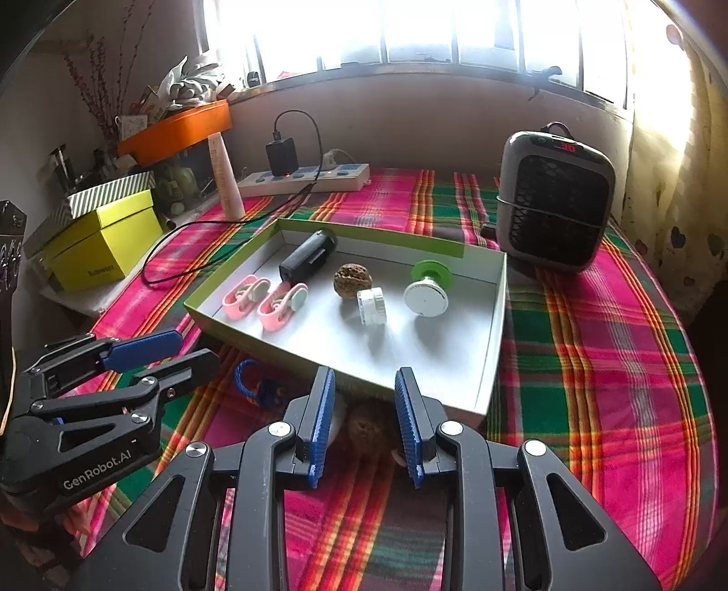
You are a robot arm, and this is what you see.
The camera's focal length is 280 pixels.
**Question:** Range to the surface at x=366, y=516 (cm)? Answer in JSON.
**Answer:** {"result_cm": 12.0}

**Question:** Range to the surface at x=503, y=299 (cm)? Answer in JSON.
**Answer:** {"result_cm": 17.6}

**Question:** Range to the surface at x=248, y=257 (cm)? Answer in JSON.
**Answer:** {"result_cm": 26.7}

**Question:** Range to the surface at x=534, y=227 (cm)? Answer in JSON.
**Answer:** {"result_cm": 21.8}

**Question:** Range to the surface at x=346, y=181 (cm)? Answer in JSON.
**Answer:** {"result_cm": 40.8}

**Question:** Range to the surface at x=523, y=243 (cm)? Answer in JSON.
**Answer:** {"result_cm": 23.4}

